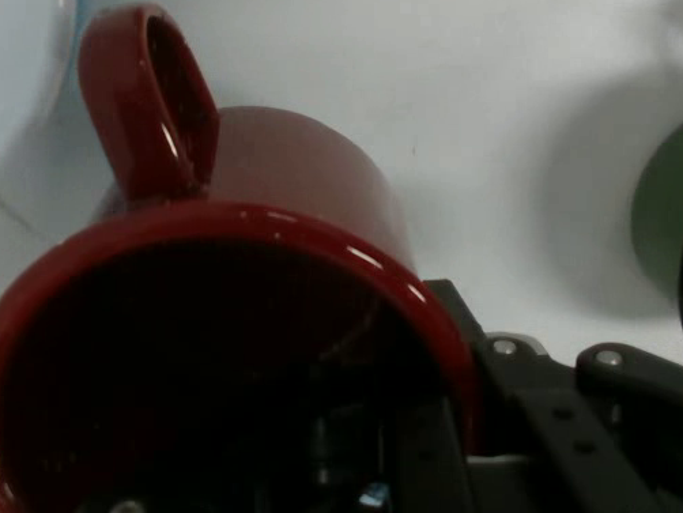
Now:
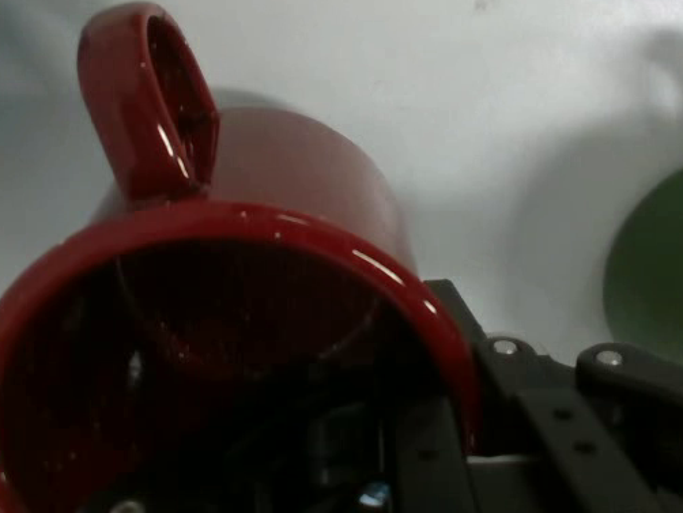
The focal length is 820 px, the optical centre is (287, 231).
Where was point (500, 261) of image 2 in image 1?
[536, 202]
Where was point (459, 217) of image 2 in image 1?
[499, 162]
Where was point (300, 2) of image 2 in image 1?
out of view
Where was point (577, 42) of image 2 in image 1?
[601, 6]
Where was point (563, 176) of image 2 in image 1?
[592, 124]
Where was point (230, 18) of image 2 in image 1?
out of view
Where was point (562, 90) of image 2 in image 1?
[589, 48]
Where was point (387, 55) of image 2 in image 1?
[434, 20]
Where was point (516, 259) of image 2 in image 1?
[551, 200]
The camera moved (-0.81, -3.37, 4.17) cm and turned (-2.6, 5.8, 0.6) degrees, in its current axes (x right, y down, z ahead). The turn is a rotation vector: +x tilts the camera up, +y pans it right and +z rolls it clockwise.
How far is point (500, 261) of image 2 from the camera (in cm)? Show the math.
Match in image 1: (536, 202)
Lens distortion: small
Corrected for the turn = (536, 202) rotated by (2.6, -5.8, -0.6) degrees = (448, 164)
Parallax in y = 164 − 261 = -97 px
Pixels from centre = 164 − 231 = -67 px
Depth = (focal length × move down − pixels from centre × move ahead) ÷ parallax = (820 × (-3.37) − (-67) × 4.17) ÷ (-97) = (-2763.4 − (-279.39)) ÷ (-97) = -2484.01 ÷ (-97) = 25.6 cm
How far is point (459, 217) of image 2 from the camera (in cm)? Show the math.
Match in image 1: (499, 162)
Lens distortion: small
Corrected for the turn = (499, 162) rotated by (2.6, -5.8, -0.6) degrees = (412, 124)
Parallax in y = 124 − 217 = -93 px
Pixels from centre = 124 − 231 = -107 px
Depth = (focal length × move down − pixels from centre × move ahead) ÷ parallax = (820 × (-3.37) − (-107) × 4.17) ÷ (-93) = (-2763.4 − (-446.19)) ÷ (-93) = -2317.21 ÷ (-93) = 24.9 cm
